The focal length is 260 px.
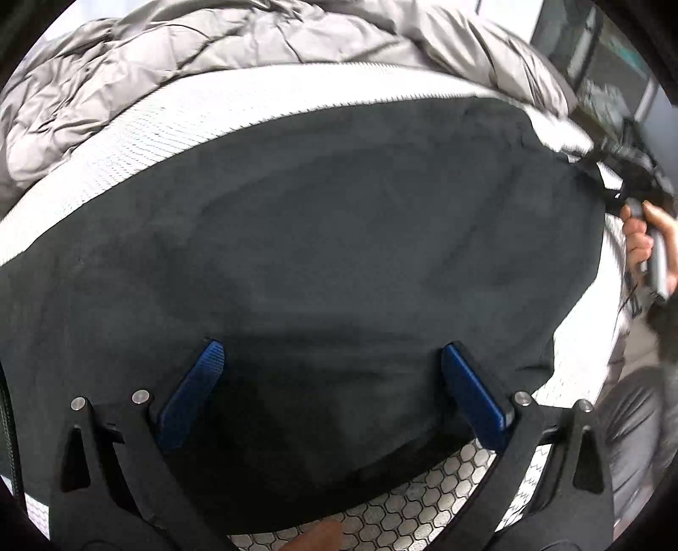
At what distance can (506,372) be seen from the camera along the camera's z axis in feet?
0.376

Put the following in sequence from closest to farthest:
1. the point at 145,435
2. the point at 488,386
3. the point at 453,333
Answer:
the point at 145,435
the point at 488,386
the point at 453,333

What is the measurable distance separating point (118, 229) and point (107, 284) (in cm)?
5.5

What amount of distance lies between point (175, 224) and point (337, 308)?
132 millimetres

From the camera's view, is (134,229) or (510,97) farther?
(510,97)

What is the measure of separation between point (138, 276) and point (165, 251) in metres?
0.026

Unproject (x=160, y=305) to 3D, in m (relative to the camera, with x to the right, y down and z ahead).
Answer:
(-0.101, 0.020, 0.131)

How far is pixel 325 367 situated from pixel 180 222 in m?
0.142

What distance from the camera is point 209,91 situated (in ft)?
1.122

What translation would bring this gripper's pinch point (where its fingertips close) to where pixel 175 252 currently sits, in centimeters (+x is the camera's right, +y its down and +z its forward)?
(-10.3, -4.8, 2.3)

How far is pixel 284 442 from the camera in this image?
0.322 feet

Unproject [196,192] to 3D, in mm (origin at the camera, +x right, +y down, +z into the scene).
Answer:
(-107, -63, 184)

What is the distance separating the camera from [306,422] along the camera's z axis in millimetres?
103

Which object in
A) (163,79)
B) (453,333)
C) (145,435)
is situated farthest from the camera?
(163,79)

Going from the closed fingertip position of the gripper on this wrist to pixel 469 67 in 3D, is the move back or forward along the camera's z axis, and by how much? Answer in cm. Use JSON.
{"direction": "forward", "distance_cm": 29.5}

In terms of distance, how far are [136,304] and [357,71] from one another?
0.551 meters

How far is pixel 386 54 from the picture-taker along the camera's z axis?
431 millimetres

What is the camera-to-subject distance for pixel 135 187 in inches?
7.45

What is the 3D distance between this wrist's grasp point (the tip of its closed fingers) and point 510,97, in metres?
0.752

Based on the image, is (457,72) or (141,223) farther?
(457,72)

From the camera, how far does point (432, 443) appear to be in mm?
97

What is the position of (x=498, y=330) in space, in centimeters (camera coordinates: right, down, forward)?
(9.7, 3.4, 12.7)

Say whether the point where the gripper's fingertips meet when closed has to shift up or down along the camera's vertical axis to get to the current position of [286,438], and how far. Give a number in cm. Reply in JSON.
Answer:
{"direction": "down", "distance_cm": 3.9}

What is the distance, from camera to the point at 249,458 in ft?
0.304

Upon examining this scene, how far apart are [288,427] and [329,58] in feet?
1.959

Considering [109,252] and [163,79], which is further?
[163,79]

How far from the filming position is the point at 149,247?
0.156m
